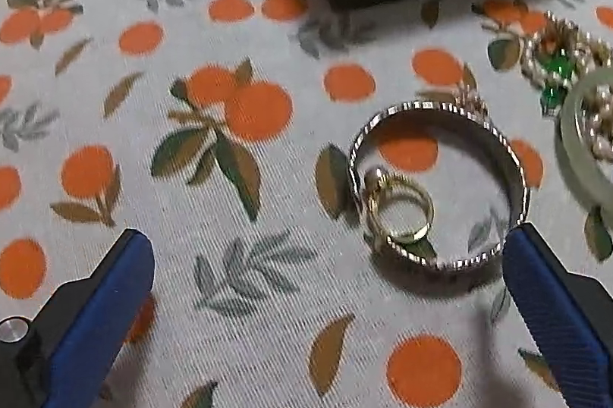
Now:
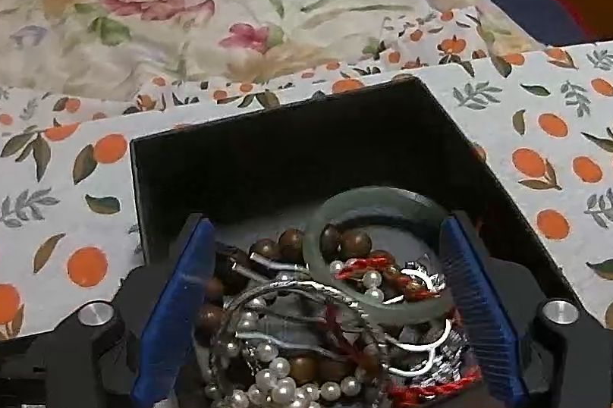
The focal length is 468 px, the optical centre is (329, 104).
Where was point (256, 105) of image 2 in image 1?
out of view
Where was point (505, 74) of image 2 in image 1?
out of view
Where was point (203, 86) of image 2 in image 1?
out of view
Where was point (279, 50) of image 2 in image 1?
out of view
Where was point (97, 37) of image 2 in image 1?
out of view
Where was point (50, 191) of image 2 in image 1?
out of view
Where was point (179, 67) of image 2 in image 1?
out of view
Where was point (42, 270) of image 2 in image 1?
out of view
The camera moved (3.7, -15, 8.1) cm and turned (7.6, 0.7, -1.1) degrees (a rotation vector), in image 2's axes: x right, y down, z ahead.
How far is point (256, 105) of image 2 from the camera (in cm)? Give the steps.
Same point in image 1: out of view, so can't triangulate
Estimated depth ~ 27.3 cm
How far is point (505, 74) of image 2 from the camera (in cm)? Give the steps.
Same point in image 1: out of view, so can't triangulate
Estimated depth ~ 31.2 cm
